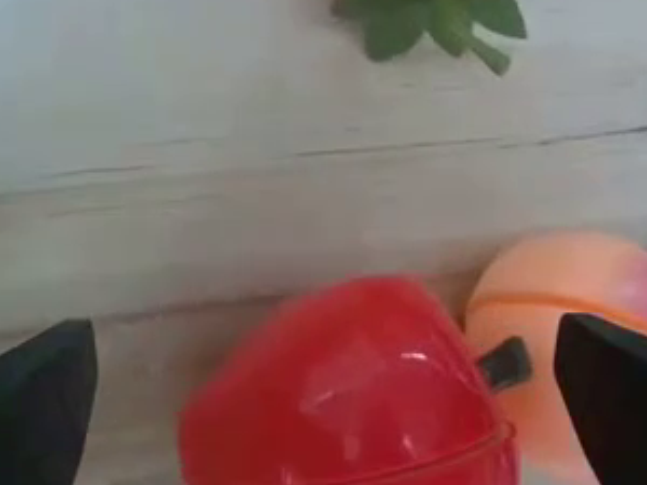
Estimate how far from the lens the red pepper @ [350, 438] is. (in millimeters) 108 mm.
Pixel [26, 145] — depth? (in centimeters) 13.3 cm.
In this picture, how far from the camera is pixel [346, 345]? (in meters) 0.114 m.
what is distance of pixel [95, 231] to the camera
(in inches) 5.5 in.
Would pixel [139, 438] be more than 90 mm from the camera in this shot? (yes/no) Yes.
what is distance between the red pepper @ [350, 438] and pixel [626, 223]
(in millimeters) 114 mm.
